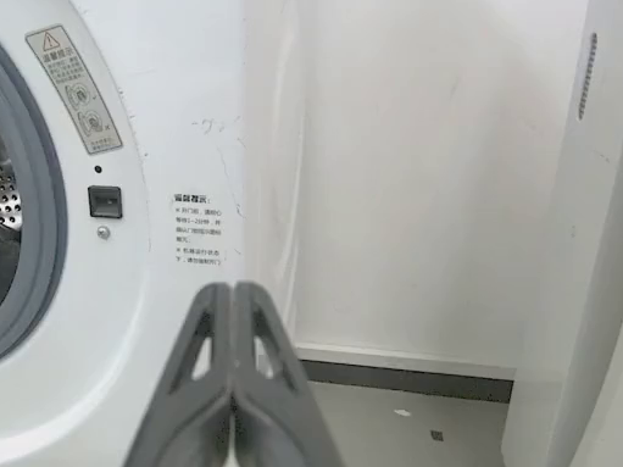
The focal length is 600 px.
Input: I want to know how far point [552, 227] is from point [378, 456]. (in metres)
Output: Around 0.409 m.
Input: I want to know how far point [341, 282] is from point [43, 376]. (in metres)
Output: Around 0.571 m.
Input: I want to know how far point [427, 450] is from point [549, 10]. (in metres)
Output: Around 0.611 m.
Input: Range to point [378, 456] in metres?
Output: Around 0.875 m.
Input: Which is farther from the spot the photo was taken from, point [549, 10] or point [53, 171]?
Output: Point [549, 10].
